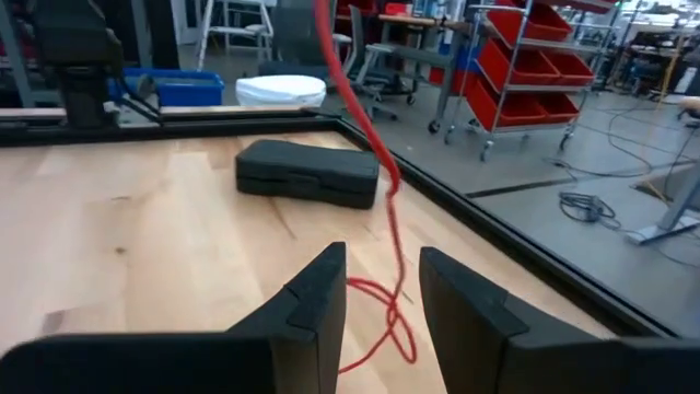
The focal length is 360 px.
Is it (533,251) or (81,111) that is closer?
(533,251)

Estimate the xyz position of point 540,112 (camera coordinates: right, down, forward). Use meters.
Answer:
(1.616, -0.743, 3.006)

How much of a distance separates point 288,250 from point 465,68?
3223 mm

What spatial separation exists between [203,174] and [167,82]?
1.585 metres

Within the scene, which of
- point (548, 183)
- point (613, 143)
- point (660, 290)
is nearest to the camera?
point (660, 290)

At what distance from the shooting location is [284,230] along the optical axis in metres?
0.339

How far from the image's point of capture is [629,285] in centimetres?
159.9

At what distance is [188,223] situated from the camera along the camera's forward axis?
33.1cm

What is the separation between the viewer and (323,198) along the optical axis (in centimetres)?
38.8

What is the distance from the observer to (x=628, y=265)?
1733mm

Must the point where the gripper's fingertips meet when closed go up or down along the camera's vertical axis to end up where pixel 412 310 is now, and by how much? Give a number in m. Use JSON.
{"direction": "down", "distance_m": 0.064}

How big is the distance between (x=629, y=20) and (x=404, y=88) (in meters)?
3.171

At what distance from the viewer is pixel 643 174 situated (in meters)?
2.980

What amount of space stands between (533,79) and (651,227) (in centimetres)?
134.8

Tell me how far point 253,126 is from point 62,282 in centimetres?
36.5

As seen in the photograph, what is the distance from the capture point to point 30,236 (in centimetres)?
28.9

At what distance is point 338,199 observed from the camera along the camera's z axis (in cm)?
38.7

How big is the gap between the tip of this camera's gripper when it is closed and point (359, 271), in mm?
191

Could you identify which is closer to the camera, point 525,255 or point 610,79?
point 525,255

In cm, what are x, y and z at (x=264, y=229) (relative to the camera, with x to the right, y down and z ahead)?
(-8.3, 2.9, 33.7)

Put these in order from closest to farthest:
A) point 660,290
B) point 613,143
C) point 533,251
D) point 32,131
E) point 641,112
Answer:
point 533,251 → point 32,131 → point 660,290 → point 613,143 → point 641,112

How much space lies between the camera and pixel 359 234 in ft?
1.132

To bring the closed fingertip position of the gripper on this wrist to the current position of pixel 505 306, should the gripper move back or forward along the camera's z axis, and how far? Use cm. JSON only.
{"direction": "back", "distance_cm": 4.2}

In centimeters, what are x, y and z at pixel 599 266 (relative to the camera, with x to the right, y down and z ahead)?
(120.8, 32.8, 170.7)

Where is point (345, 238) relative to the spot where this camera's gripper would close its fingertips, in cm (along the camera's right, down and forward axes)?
(-1.7, 1.9, 23.0)

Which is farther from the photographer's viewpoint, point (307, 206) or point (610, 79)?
point (610, 79)

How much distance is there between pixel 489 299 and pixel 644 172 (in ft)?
12.769
